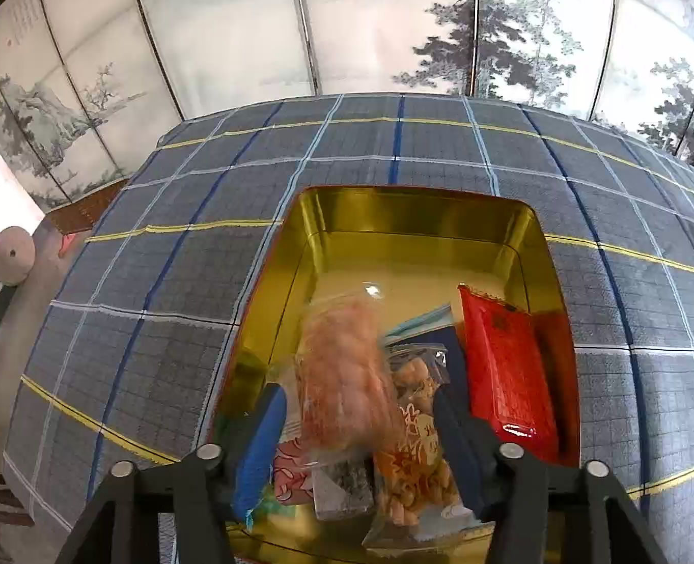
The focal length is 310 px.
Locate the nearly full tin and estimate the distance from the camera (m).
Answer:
(412, 213), 0.229 m

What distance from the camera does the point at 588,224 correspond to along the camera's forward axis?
0.796ft

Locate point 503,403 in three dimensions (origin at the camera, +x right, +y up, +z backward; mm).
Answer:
(71, -54, -121)

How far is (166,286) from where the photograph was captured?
25.5cm

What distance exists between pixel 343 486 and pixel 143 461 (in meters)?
0.16

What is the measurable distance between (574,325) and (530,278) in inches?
1.98

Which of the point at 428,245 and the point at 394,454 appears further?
the point at 428,245

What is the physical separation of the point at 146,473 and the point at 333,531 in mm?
119

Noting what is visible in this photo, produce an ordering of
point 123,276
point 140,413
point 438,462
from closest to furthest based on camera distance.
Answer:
point 438,462 → point 140,413 → point 123,276

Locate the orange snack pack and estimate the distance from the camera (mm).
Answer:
(345, 371), 129 mm

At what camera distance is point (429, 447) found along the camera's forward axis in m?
0.11

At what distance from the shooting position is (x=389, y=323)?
0.21 m

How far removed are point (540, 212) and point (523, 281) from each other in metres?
0.10

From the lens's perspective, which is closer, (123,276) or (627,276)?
(627,276)

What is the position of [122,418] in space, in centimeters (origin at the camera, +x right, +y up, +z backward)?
(-17.7, -10.1, -18.1)

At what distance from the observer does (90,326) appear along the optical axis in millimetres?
241

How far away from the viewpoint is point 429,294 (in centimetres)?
21.5

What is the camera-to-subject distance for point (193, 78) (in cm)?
80.4

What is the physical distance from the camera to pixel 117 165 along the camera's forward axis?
1.09 metres
